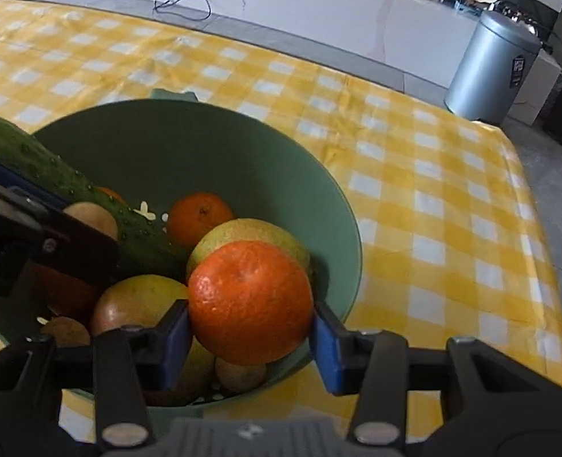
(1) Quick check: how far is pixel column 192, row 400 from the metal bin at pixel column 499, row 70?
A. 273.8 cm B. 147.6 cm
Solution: B. 147.6 cm
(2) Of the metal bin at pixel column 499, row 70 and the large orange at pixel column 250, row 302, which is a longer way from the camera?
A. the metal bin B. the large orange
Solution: A. the metal bin
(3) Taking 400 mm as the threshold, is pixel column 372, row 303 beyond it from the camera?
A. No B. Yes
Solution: A. No
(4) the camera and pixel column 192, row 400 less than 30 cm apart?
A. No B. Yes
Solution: B. Yes
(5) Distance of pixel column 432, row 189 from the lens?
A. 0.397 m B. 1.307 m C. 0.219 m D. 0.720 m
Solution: A. 0.397 m
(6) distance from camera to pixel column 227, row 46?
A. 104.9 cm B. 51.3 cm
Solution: B. 51.3 cm
